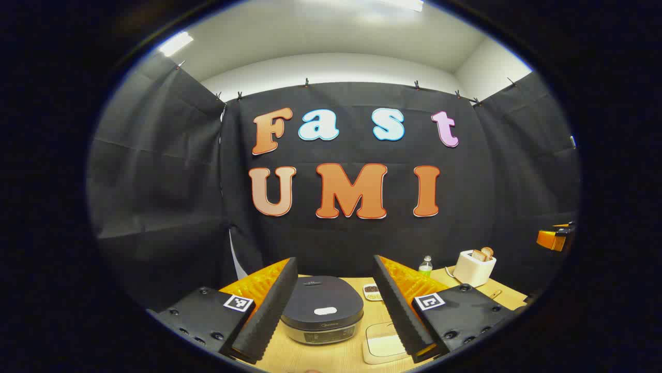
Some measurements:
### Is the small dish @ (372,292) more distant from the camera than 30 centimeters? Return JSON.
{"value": true}

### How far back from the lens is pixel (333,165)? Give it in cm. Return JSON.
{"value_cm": 86.1}

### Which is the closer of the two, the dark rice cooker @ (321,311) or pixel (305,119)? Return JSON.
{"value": "dark rice cooker @ (321,311)"}

